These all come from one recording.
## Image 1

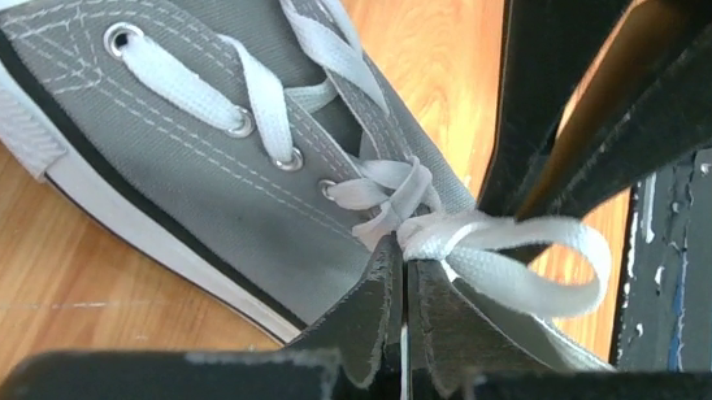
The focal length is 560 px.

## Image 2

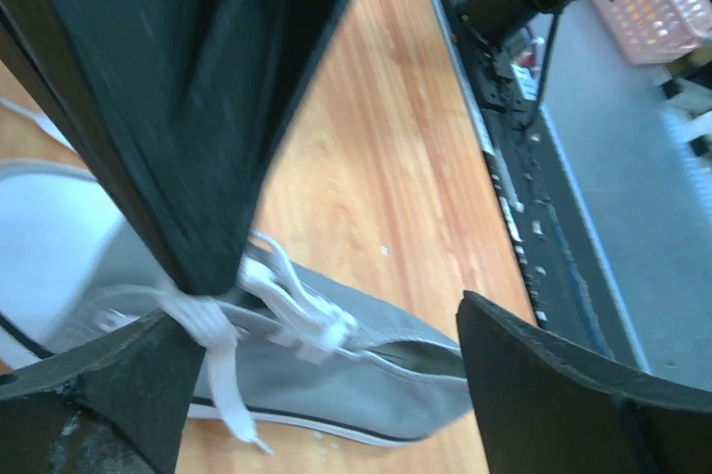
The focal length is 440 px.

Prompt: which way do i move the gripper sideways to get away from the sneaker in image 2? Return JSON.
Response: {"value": "right"}

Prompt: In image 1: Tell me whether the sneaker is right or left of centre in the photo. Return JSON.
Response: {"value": "left"}

